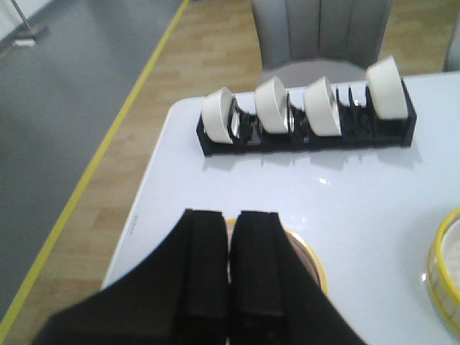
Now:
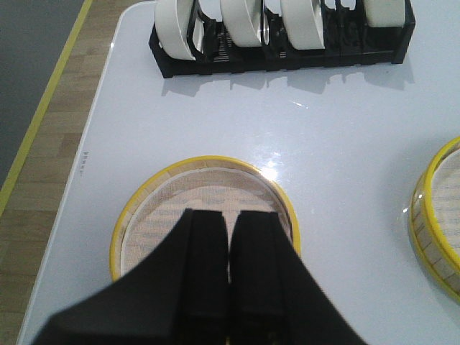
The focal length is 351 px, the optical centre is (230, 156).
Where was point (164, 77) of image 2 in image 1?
[206, 155]
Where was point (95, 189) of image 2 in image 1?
[144, 248]
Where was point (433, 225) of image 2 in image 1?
[445, 278]
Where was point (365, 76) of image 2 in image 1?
[379, 157]
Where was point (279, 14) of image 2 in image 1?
[302, 109]
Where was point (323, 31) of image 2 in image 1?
[340, 122]
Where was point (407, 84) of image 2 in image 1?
[416, 164]
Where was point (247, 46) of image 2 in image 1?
[276, 132]
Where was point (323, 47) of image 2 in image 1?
[340, 134]
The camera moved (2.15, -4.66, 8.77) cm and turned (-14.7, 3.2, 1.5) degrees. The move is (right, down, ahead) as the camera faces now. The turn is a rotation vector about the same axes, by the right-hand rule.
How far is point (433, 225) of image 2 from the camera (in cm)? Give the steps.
Same point in image 1: (445, 278)
Lens distortion: small
With the camera's turn undone = (445, 278) rotated by (14.7, -3.2, -1.5) degrees = (411, 176)
Disparity in y = 176 - 225 = -49 px
Pixels from centre = 176 - 156 = 20 px
Depth = (focal length * move down - pixels from centre * move ahead) / disparity = (351 * (-4.66) - 20 * 8.77) / (-49) = (-1635.66 - 175.4) / (-49) = -1811.06 / (-49) = 37.0 cm
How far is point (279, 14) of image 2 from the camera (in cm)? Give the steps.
Same point in image 1: (302, 109)
Lens distortion: small
With the camera's turn undone = (302, 109) rotated by (14.7, -3.2, -1.5) degrees = (284, 11)
Disparity in x = 284 - 279 = 5 px, too small to triangulate
Depth by eye ~ 65.5 cm
